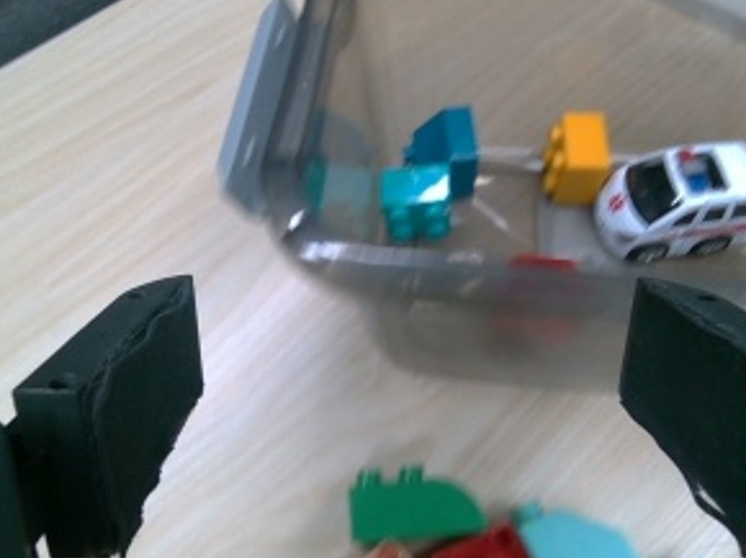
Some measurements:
Find the depth of the orange block near (574, 155). (Unit: cm) 25.4 centimeters
Find the depth of the green block near (412, 507). (Unit: cm) 19.8 centimeters
Find the depth of the white toy police car. (Unit: cm) 23.2 centimeters
From end to end, how long is the green block near (412, 507)? (Unit: cm) 4.3 centimeters
